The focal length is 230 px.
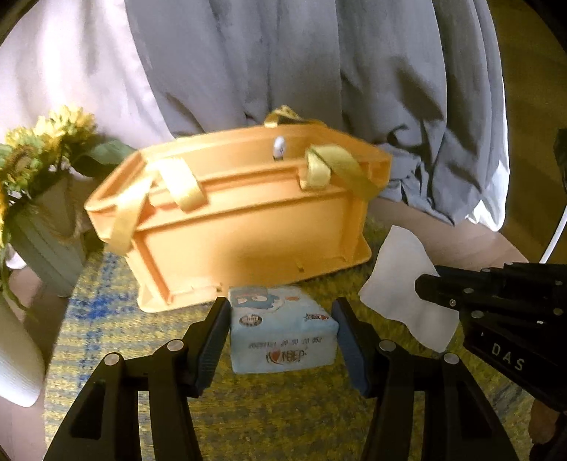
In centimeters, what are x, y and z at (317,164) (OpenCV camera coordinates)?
(2.6, -5.2, 17.1)

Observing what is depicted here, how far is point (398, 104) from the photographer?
35.9 cm

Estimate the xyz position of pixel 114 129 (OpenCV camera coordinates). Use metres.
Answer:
(-0.284, -0.177, 0.280)

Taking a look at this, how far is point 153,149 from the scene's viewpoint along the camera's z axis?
27.8cm

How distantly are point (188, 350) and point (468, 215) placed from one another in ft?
1.799

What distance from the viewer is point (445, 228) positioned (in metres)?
0.359

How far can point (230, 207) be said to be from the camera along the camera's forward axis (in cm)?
17.7

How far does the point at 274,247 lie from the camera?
23.0 cm

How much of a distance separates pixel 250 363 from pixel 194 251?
0.442ft

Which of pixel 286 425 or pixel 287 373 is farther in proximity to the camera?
pixel 287 373

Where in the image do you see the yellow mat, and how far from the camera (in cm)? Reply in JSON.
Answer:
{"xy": [283, 418], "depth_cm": 13.6}

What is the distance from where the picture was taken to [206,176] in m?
0.156

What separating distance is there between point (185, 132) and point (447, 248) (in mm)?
517

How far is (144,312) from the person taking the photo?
8.53 inches

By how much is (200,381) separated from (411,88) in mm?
475

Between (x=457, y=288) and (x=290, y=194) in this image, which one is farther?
(x=290, y=194)

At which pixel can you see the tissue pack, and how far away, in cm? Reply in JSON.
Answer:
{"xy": [283, 336], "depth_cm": 9.7}

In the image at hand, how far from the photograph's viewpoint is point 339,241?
258mm

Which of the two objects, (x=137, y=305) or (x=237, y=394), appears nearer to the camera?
(x=237, y=394)
